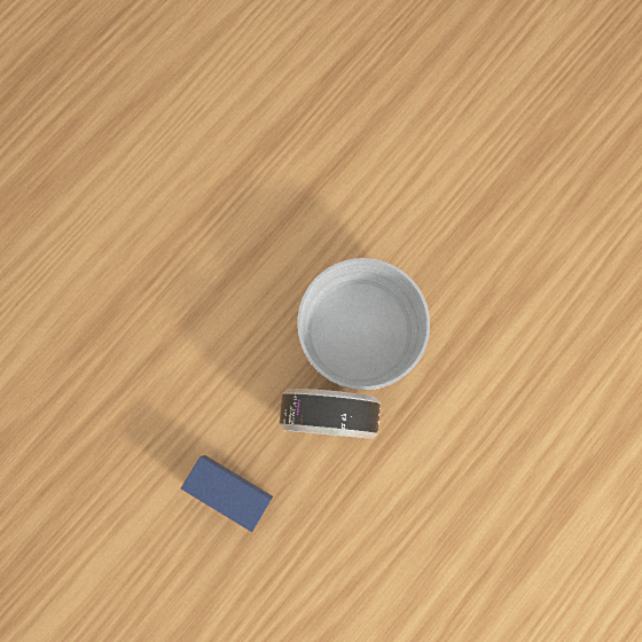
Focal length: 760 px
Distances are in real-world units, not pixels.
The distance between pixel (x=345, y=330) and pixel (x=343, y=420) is 0.115 m.
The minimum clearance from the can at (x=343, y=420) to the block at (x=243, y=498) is 0.055 m.
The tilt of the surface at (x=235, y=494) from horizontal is 0°.
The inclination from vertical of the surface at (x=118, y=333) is 90°.
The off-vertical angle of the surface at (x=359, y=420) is 57°.
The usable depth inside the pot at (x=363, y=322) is 0.050 m.
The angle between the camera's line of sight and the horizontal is 81°.
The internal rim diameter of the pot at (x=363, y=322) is 0.109 m.
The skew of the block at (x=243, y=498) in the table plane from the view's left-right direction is 31°.
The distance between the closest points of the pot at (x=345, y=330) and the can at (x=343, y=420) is 0.005 m.
